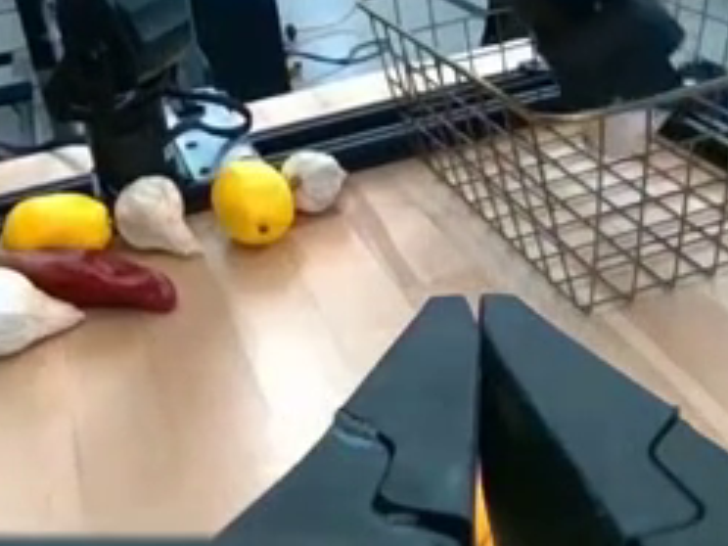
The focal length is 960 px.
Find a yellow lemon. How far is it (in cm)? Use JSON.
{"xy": [250, 195], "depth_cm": 60.5}
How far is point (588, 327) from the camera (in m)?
0.495
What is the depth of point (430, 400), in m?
0.078
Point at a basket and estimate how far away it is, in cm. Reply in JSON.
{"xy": [644, 192], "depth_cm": 57.5}
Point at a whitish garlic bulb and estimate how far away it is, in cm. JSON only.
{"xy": [148, 209], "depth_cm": 62.0}
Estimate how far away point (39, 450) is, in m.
0.459
